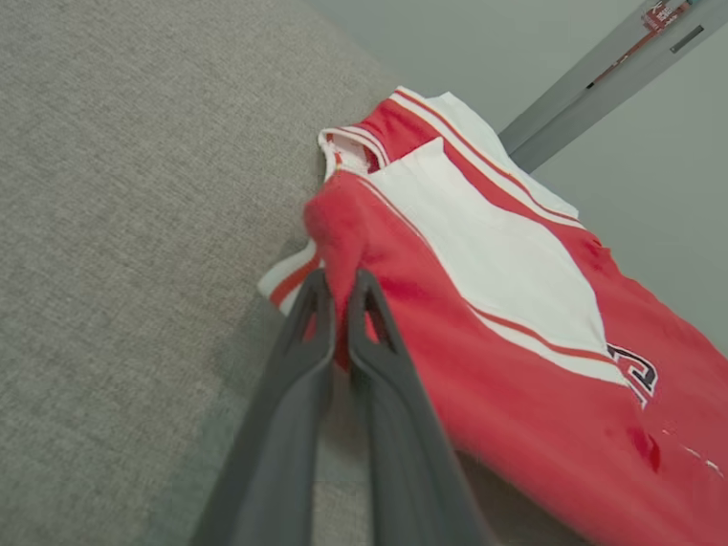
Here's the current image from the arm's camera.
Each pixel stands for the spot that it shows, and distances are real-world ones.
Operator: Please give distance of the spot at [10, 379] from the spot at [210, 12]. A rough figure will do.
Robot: 0.19 m
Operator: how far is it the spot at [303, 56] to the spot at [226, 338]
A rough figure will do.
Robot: 0.17 m
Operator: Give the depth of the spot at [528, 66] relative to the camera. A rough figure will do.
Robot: 0.57 m
